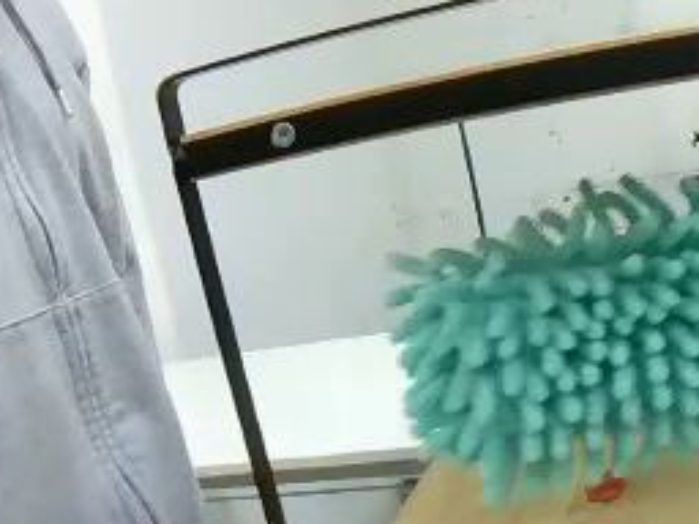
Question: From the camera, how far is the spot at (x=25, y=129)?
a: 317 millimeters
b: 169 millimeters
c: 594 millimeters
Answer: c

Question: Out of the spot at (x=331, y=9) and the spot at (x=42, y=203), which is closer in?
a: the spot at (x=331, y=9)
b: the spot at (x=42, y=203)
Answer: b

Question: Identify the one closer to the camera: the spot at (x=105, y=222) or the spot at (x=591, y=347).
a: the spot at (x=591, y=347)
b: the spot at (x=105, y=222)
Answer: a

